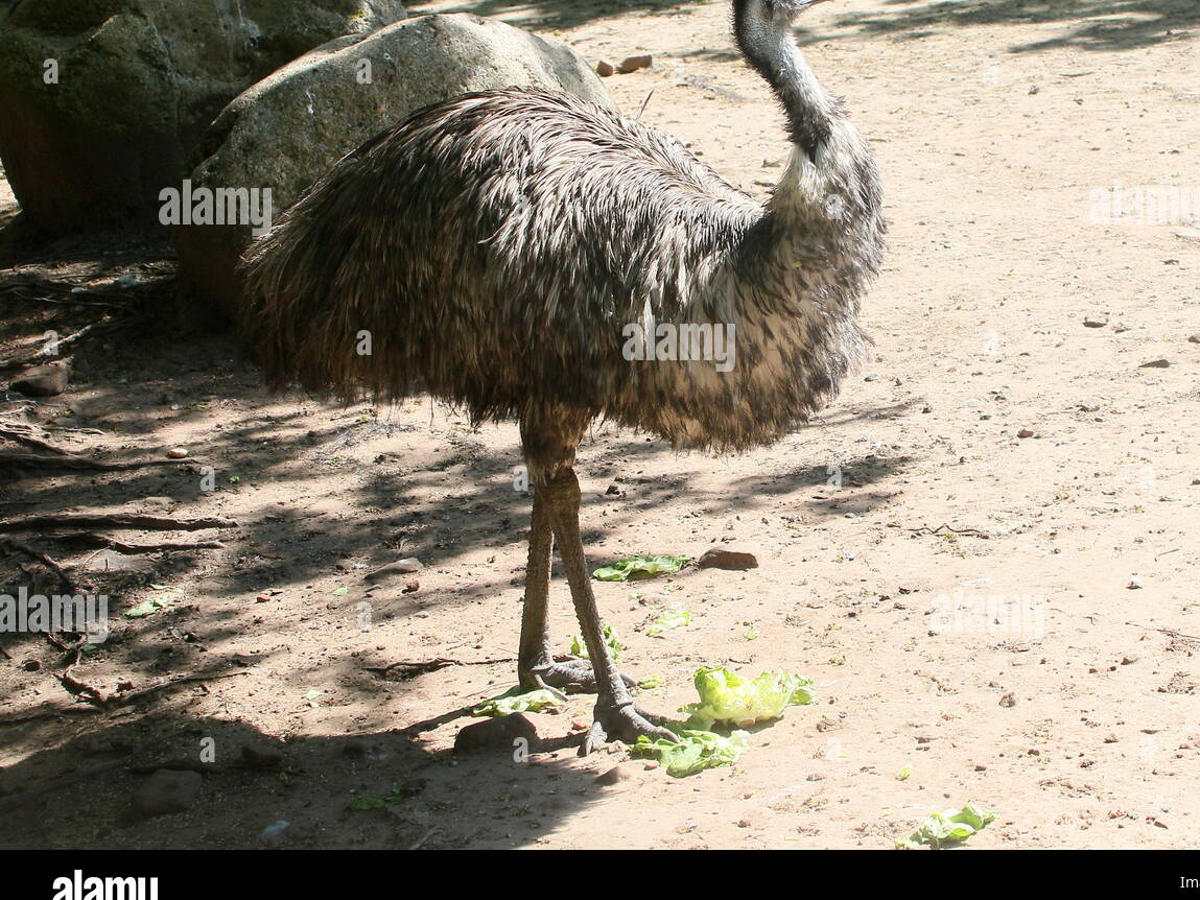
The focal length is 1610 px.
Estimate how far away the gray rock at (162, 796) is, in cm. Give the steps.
Endpoints: (132, 798), (202, 785)
Real span ≈ 17.7 cm
Apparent span = √((202 − 132)² + (798 − 785)²) = 71 px
Depth = focal length × real span / apparent span = 1610 × 17.7 / 71 = 401.4 cm
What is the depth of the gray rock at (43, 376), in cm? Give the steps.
Endpoints: (10, 386), (70, 373)
Real span ≈ 25.1 cm
Apparent span = √((70 − 10)² + (386 − 373)²) = 61 px
Depth = focal length × real span / apparent span = 1610 × 25.1 / 61 = 662.5 cm
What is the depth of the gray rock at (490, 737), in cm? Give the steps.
Endpoints: (454, 739), (537, 730)
Real span ≈ 21.9 cm
Apparent span = √((537 − 454)² + (739 − 730)²) = 83 px
Depth = focal length × real span / apparent span = 1610 × 21.9 / 83 = 424.8 cm
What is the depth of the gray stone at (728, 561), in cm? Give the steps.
Endpoints: (698, 559), (758, 562)
Real span ≈ 19.0 cm
Apparent span = √((758 − 698)² + (562 − 559)²) = 60 px
Depth = focal length × real span / apparent span = 1610 × 19.0 / 60 = 509.8 cm
